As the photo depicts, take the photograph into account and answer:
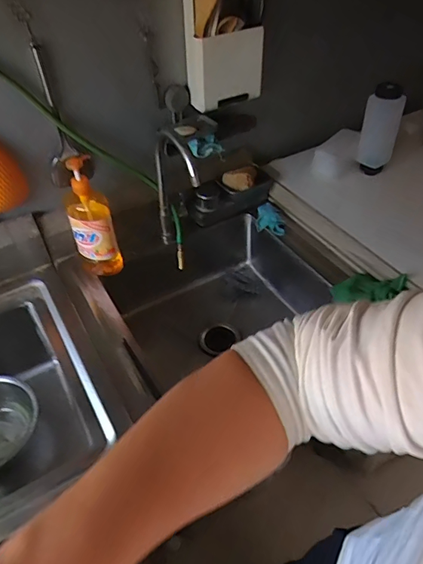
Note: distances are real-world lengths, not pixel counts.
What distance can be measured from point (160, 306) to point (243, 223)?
1.082 feet

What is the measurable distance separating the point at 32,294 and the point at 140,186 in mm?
364

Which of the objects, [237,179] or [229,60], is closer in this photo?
[229,60]

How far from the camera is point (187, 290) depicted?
120.5cm

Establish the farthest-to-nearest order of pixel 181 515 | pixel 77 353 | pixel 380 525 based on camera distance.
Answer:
pixel 77 353 → pixel 380 525 → pixel 181 515

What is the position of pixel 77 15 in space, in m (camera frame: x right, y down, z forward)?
(-0.253, -0.506, 0.813)

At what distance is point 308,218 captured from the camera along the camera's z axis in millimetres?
1105

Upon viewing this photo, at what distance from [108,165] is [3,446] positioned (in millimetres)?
681

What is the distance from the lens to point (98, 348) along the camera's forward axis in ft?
2.85

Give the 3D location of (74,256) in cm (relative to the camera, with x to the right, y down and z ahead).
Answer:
(-34.3, -6.5, 107.1)

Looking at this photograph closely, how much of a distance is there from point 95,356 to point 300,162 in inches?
29.31

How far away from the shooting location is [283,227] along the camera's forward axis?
1.12m

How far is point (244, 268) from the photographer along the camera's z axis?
1.29 m

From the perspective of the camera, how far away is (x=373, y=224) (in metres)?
1.42

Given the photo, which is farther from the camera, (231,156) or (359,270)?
(231,156)

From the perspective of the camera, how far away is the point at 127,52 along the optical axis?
2.927ft

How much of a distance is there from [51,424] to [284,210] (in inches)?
31.97

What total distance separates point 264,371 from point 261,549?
1.17 metres

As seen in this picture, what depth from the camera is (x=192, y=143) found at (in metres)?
0.98

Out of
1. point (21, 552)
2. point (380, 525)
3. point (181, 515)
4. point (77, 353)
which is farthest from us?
point (77, 353)

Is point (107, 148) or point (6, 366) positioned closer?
point (107, 148)

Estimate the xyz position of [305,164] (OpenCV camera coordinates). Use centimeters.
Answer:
(25.8, -32.4, 117.7)

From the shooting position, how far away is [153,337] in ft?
3.93
